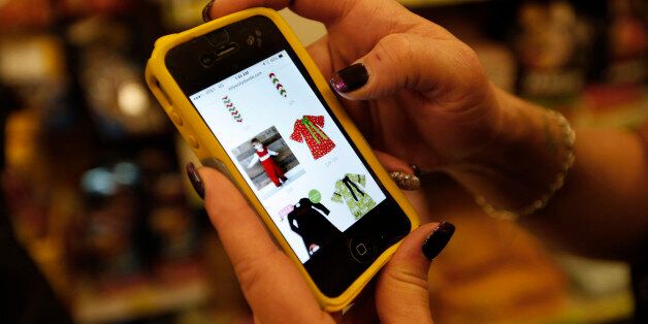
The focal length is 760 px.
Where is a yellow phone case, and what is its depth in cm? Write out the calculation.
Pixel: (219, 153)
Opposite edges: (167, 35), (382, 264)
Size in the image = √((382 − 167)² + (264 − 35)²) = 314 px
Real size ≈ 12.3 cm
Distance = focal length × real size / size in the image = 760 × 12.3 / 314 = 29.8 cm
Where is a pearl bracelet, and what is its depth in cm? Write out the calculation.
Pixel: (552, 187)
Opposite edges: (504, 219), (575, 133)
Size in the image = √((575 − 504)² + (219 − 133)²) = 112 px
Real size ≈ 5.5 cm
Distance = focal length × real size / size in the image = 760 × 5.5 / 112 = 37.3 cm
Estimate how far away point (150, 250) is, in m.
0.46
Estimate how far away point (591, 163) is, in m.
0.38
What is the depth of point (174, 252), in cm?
46.0
